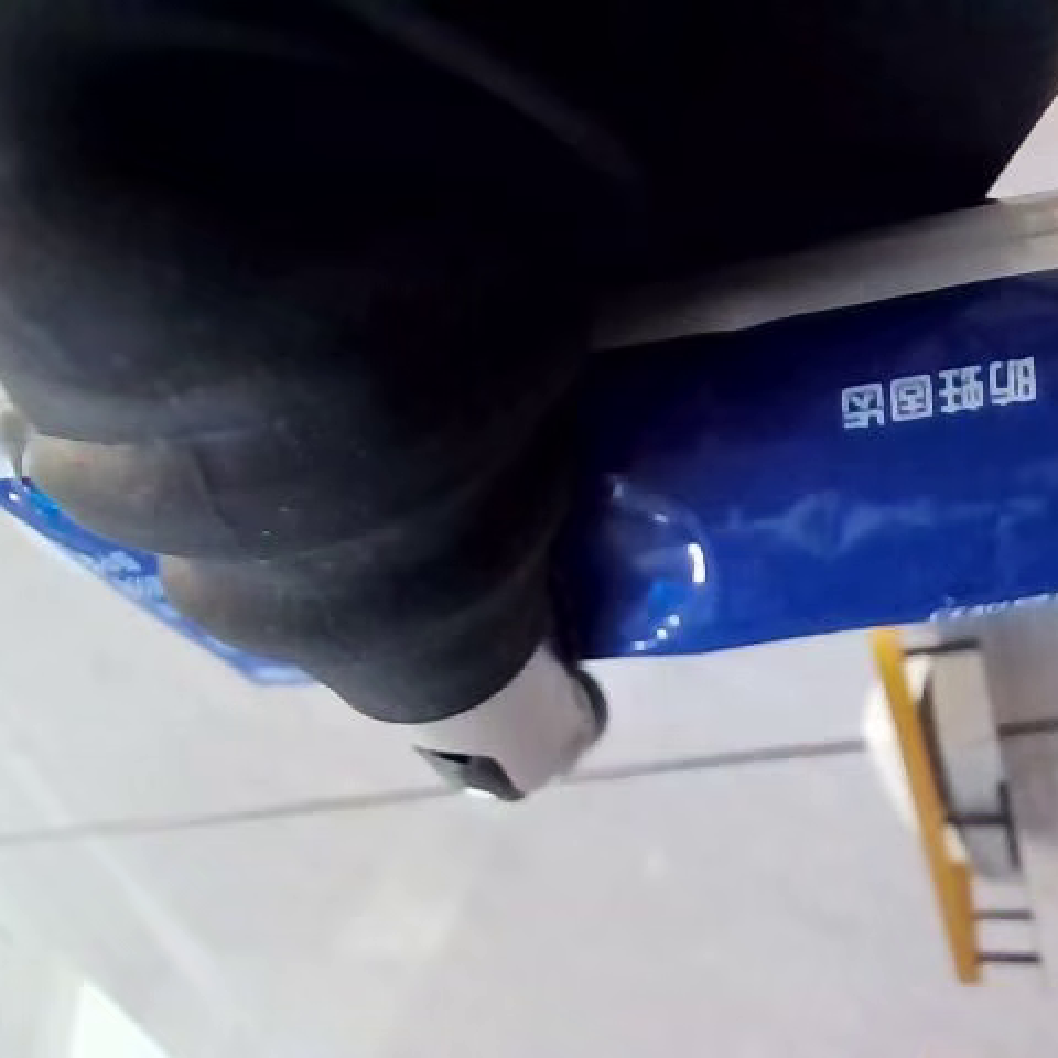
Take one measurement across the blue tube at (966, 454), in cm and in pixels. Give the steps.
True span ≈ 3.8 cm
Edges: (938, 291), (992, 602)
Apparent span = √((992 − 938)² + (602 − 291)²) = 316 px
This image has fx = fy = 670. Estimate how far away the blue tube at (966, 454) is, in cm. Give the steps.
Distance from the camera = focal length × true span ÷ apparent span = 670 × 3.8 ÷ 316 = 8.1 cm
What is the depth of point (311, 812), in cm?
65.5
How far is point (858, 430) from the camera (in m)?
0.082
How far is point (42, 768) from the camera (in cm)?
73.0
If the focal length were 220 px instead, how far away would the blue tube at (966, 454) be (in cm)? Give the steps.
Distance from the camera = focal length × true span ÷ apparent span = 220 × 3.8 ÷ 316 = 2.6 cm
